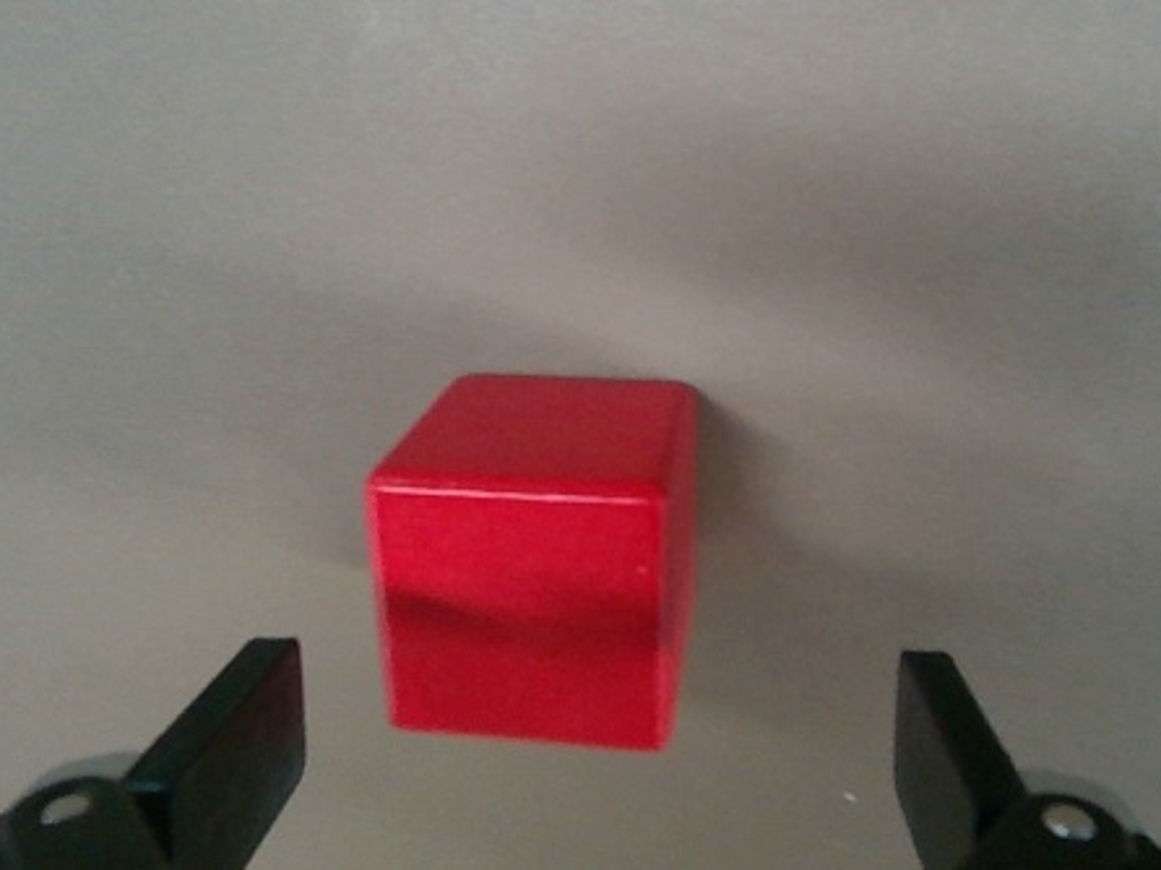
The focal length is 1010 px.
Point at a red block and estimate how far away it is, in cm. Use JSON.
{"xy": [532, 514], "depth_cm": 15.7}
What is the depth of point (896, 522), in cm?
20.6
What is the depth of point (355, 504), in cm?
22.0
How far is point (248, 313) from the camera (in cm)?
21.0
